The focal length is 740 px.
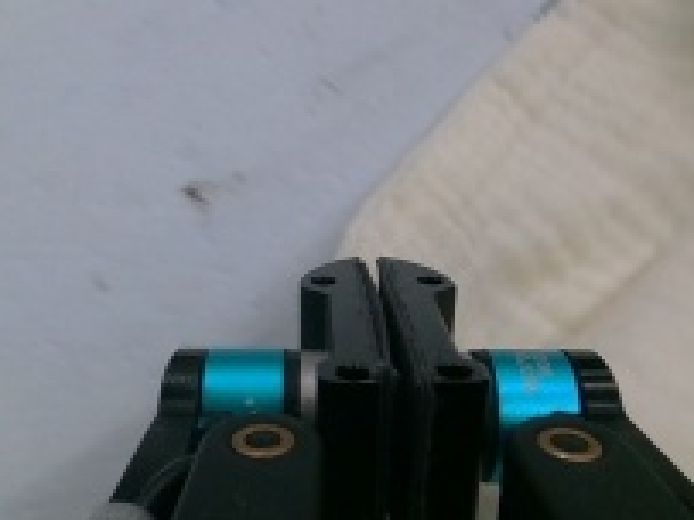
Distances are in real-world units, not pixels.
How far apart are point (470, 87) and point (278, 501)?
133 millimetres

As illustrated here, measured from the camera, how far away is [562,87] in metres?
0.18

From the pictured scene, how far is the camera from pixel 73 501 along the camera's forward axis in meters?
0.12

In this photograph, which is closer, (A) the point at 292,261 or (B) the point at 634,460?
(B) the point at 634,460

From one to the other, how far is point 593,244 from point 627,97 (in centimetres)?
5.1

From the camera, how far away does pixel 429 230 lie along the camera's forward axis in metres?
0.14

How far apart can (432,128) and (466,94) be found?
0.045 ft

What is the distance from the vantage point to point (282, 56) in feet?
0.58

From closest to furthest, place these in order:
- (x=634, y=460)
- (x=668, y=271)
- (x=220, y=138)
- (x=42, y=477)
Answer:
(x=634, y=460) < (x=42, y=477) < (x=668, y=271) < (x=220, y=138)

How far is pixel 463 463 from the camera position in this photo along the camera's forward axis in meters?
0.08

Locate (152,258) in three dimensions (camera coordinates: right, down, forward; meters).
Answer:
(-0.039, 0.000, 0.145)

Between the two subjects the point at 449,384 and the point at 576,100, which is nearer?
the point at 449,384

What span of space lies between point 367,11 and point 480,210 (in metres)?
0.07

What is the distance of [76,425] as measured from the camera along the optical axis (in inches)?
4.96

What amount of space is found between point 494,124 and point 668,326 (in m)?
0.06

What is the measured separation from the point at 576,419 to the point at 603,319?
5.6 cm

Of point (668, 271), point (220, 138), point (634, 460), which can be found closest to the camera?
point (634, 460)

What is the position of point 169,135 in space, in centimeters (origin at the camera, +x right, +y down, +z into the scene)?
(-3.9, -2.7, 16.1)

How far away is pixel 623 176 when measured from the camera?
0.16 m

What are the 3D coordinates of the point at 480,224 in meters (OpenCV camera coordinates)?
(0.025, -0.007, 0.142)

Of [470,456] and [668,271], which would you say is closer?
[470,456]

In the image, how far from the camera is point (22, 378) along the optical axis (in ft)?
0.42

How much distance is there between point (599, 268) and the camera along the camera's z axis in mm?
138
